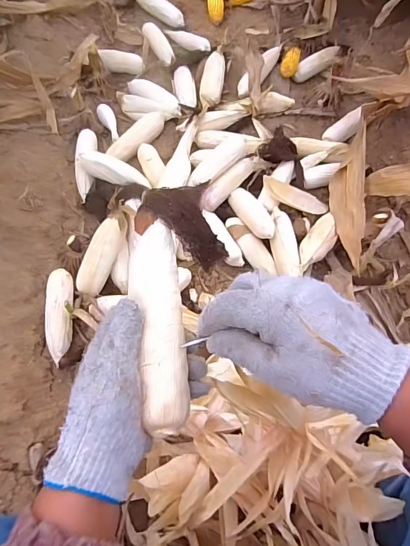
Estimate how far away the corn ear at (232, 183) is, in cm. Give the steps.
Opposite edges: (201, 208), (261, 159)
Actual size ≈ 19.1 cm
Apparent size = √((261 − 201)² + (208 − 159)²) = 77 px
Focal length ≈ 390 px
Depth = focal length × actual size / apparent size = 390 × 19.1 / 77 = 96.7 cm
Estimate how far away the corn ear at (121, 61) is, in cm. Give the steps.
Opposite edges: (100, 59), (144, 65)
Actual size ≈ 13.3 cm
Apparent size = √((144 − 100)² + (65 − 59)²) = 44 px
Depth = focal length × actual size / apparent size = 390 × 13.3 / 44 = 117.9 cm
